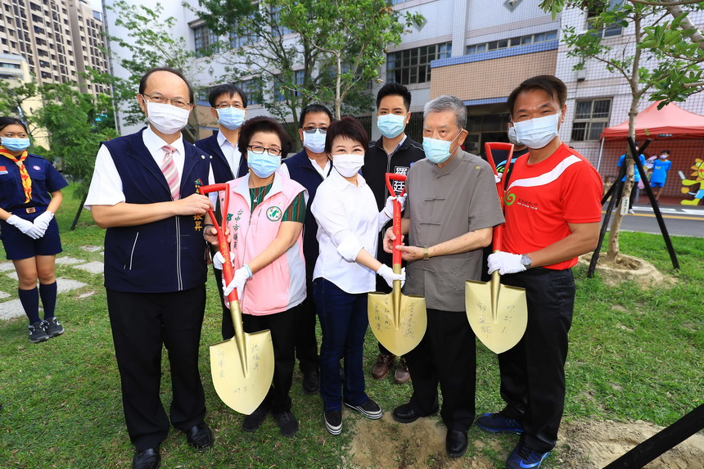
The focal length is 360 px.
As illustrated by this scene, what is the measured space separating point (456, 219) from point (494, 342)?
71 cm

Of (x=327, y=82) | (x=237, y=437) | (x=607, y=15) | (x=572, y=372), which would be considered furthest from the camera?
(x=327, y=82)

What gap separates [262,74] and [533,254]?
19.9 metres

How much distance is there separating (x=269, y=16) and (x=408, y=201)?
57.8ft

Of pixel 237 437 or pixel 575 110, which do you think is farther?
pixel 575 110

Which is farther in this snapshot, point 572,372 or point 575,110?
point 575,110

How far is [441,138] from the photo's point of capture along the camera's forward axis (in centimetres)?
205

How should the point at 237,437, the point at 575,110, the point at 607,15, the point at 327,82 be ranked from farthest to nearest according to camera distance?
the point at 327,82 > the point at 575,110 > the point at 237,437 > the point at 607,15

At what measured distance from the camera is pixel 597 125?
13672mm

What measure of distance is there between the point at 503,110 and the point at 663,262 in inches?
484

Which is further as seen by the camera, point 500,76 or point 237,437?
point 500,76

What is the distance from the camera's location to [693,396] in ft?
8.93

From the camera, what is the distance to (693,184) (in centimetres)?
1254

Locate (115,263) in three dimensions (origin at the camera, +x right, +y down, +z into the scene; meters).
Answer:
(-1.28, 0.16, 1.96)

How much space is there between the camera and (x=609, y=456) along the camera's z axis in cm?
217

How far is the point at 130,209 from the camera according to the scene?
1834mm

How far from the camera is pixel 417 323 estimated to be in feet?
6.91

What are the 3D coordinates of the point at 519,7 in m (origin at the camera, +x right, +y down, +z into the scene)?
(7.03, -9.52, 15.11)

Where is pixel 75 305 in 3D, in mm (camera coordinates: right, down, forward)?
(-3512, 905, 4574)

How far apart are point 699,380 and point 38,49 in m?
96.6

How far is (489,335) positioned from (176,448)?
2051 mm

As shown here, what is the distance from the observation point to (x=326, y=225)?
2178 mm

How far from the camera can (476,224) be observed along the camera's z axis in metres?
1.99
